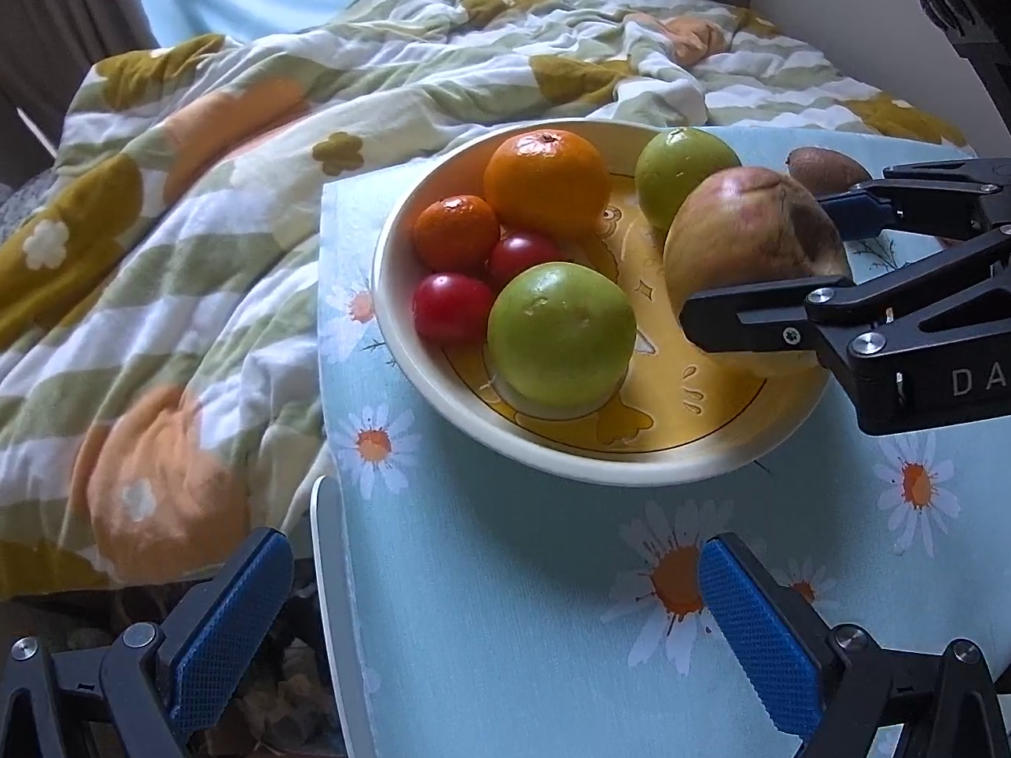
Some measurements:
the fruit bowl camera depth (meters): 0.179
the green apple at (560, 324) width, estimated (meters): 0.048
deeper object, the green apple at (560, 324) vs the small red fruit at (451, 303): small red fruit
